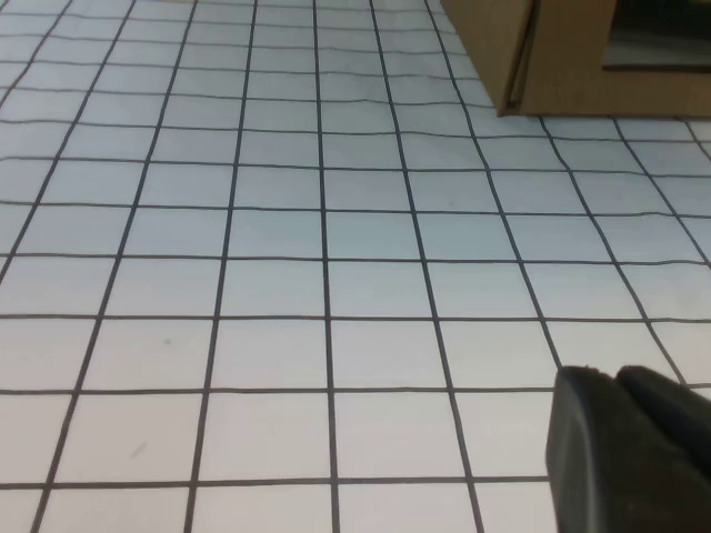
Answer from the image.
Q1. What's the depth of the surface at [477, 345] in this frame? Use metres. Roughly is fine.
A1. 0.29 m

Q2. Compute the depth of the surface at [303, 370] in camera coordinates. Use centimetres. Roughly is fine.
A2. 27 cm

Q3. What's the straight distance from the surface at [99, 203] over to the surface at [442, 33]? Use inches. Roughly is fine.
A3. 12 in

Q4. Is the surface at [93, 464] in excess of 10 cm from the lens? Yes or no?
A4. yes

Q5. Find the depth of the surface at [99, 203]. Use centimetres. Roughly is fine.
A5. 34 cm

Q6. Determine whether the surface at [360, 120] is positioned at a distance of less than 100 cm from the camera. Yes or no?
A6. yes

